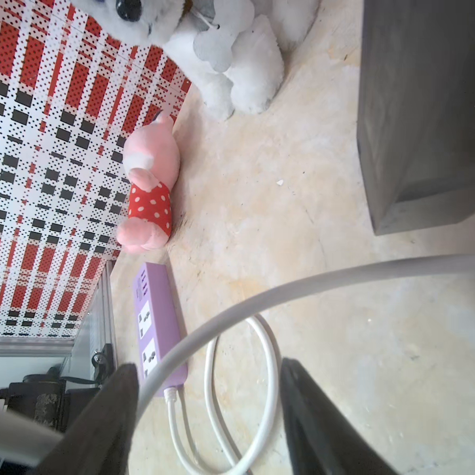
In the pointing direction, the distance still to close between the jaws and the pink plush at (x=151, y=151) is 33 centimeters.
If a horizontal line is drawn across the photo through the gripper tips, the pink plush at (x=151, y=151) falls above it.
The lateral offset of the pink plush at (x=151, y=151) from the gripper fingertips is 8 centimeters left.
